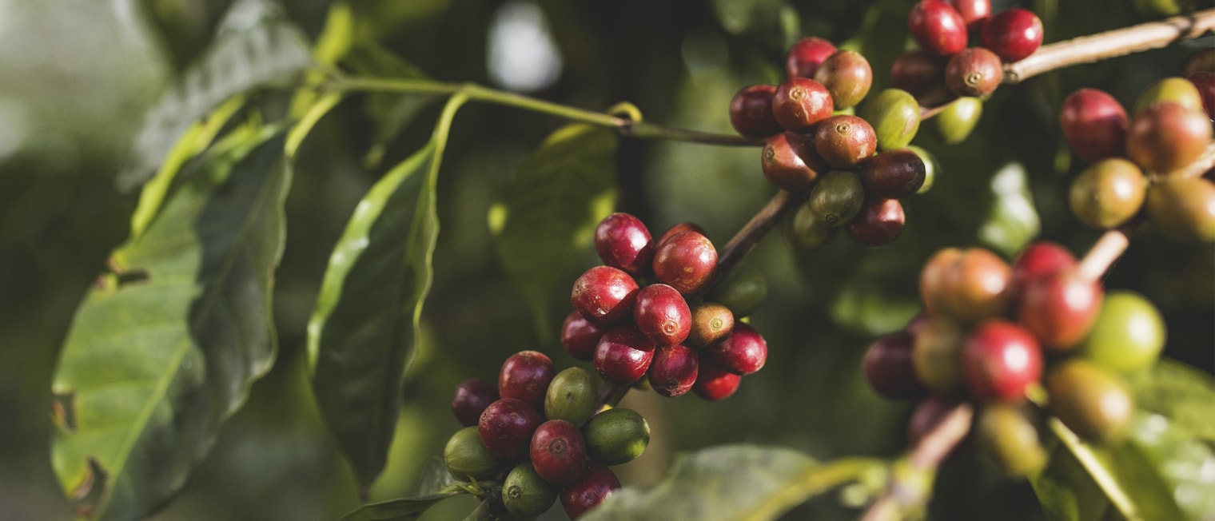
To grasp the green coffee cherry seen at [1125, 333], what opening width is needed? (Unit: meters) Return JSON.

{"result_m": 0.013}

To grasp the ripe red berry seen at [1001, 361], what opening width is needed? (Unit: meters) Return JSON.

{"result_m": 0.014}

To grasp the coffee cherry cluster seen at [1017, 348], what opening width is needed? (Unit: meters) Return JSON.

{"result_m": 0.050}

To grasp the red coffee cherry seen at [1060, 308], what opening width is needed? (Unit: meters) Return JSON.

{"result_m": 0.014}

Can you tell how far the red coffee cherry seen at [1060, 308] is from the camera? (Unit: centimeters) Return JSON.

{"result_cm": 17.2}

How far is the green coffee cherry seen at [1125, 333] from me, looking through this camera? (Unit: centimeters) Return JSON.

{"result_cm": 17.5}

